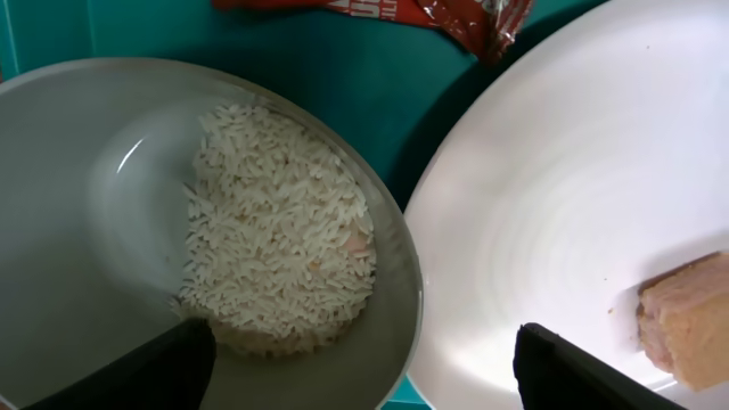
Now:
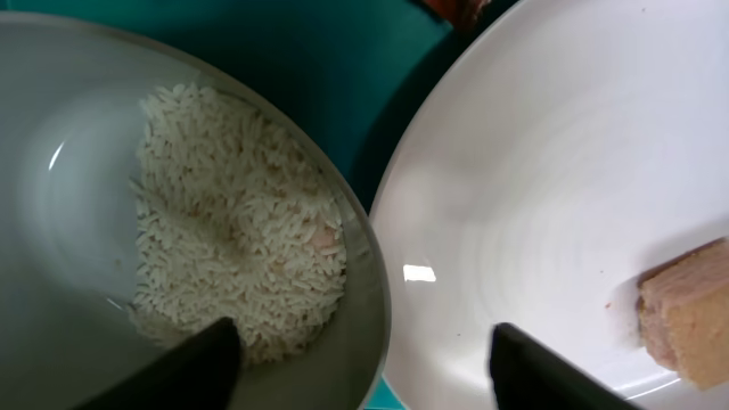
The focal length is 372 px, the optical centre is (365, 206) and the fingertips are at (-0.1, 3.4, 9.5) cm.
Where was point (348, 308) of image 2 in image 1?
[377, 305]
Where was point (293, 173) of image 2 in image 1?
[332, 184]
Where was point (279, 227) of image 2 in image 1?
[318, 231]
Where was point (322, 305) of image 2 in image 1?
[352, 303]
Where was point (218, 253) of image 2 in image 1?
[260, 253]
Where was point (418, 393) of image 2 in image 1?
[439, 389]
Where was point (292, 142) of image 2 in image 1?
[333, 158]
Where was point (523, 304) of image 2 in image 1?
[533, 307]
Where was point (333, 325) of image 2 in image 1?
[361, 320]
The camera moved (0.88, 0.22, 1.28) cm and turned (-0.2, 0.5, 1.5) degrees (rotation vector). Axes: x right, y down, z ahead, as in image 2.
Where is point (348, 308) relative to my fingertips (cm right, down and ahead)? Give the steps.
Same point in image 1: (377, 305)
Lens distortion: small
With the camera's turn undone = (377, 305) rotated by (0.2, -0.5, -1.5) degrees = (376, 303)
Shift in x = 376 − 348 = 28 px
Pixels from centre = 376 − 365 = 11 px
Depth = (focal length × move right − pixels from centre × move ahead) / shift = (372 × 0.88 − 11 × 1.28) / 28 = (327.36 − 14.08) / 28 = 313.28 / 28 = 11.2 cm
Right of the camera = (x − centre x) × depth / focal length = (348 − 365) × 11.2 / 372 = -0.5 cm
Down from the camera = (y − centre y) × depth / focal length = (308 − 206) × 11.2 / 372 = 3.1 cm
Offset = (right, down, depth) − fingertips = (-0.5, 3.1, 11.2) − (-0.1, 3.4, 9.5) = (-0.4, -0.3, 1.7) cm
Between the fingers? no
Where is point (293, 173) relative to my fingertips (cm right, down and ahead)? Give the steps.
Same point in image 1: (332, 184)
Lens distortion: small
With the camera's turn undone = (332, 184) rotated by (0.2, -0.5, -1.5) degrees = (328, 184)
Shift in x = 328 − 293 = 35 px
Pixels from centre = 328 − 365 = -37 px
Depth = (focal length × move right − pixels from centre × move ahead) / shift = (372 × 0.88 − (-37) × 1.28) / 35 = (327.36 − (-47.36)) / 35 = 374.72 / 35 = 10.7 cm
Right of the camera = (x − centre x) × depth / focal length = (293 − 365) × 10.7 / 372 = -2.1 cm
Down from the camera = (y − centre y) × depth / focal length = (173 − 206) × 10.7 / 372 = -0.9 cm
Offset = (right, down, depth) − fingertips = (-2.1, -0.9, 10.7) − (-0.1, 3.4, 9.5) = (-2.0, -4.3, 1.2) cm
Between the fingers? no
